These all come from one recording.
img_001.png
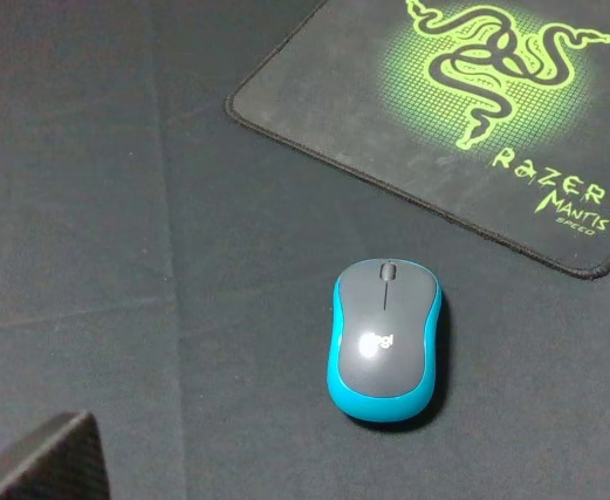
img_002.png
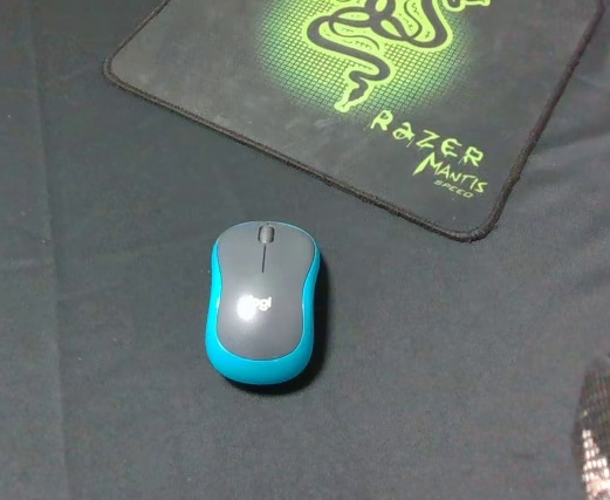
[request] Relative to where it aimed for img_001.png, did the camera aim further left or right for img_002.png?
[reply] Right.
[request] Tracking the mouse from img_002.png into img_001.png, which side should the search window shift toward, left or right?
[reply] Right.
